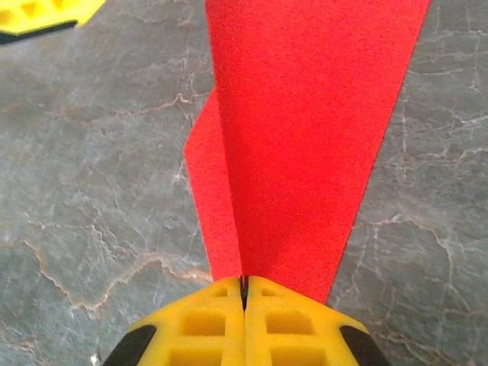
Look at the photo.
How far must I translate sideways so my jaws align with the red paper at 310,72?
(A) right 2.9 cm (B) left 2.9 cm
(A)
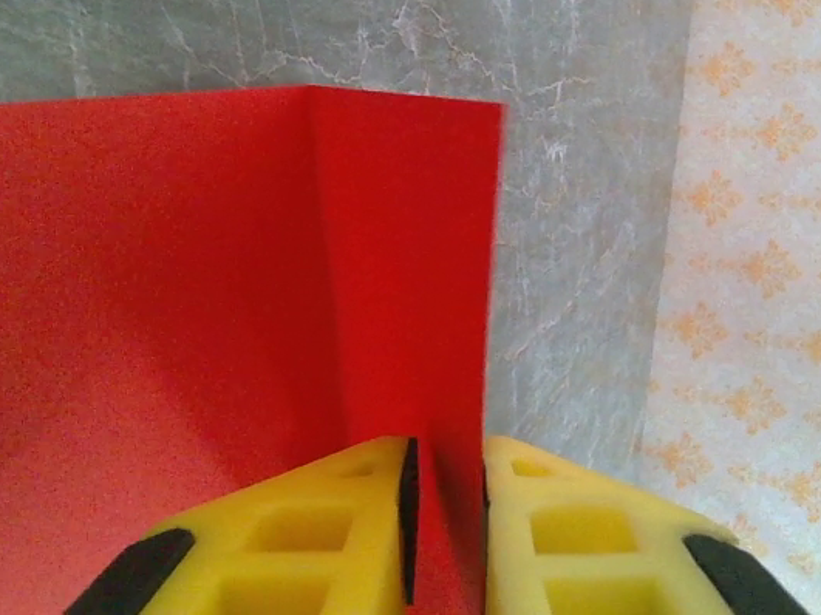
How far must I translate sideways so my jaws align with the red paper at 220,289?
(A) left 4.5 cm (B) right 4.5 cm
(A)
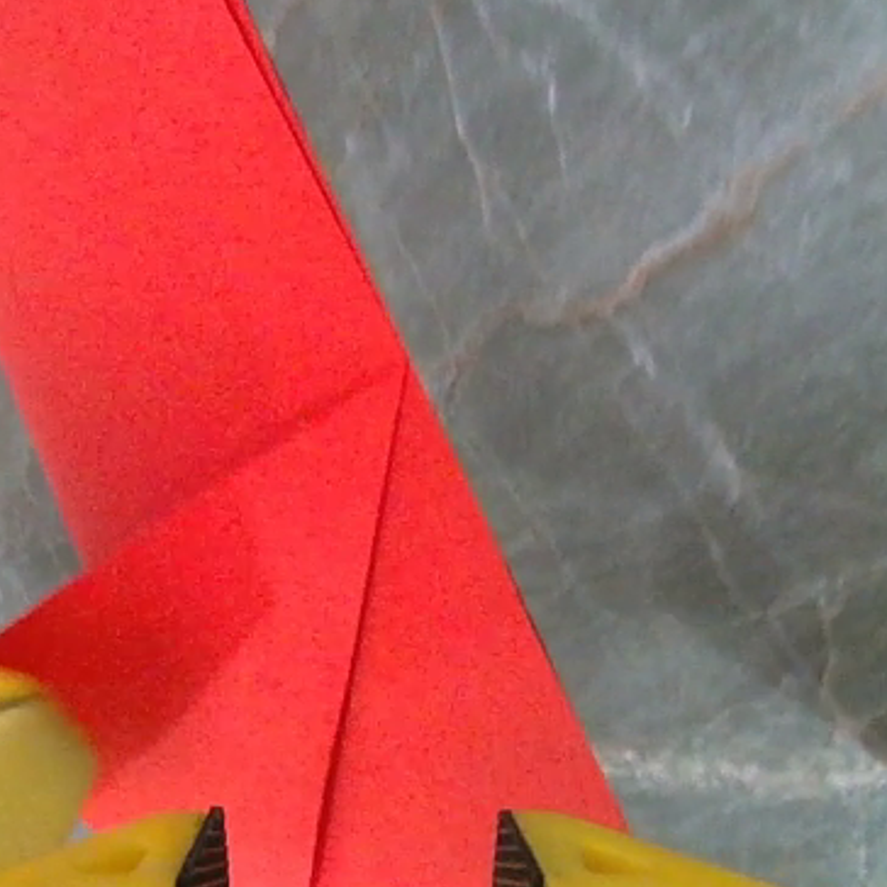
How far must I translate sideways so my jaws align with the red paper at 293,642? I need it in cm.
Left 1.1 cm
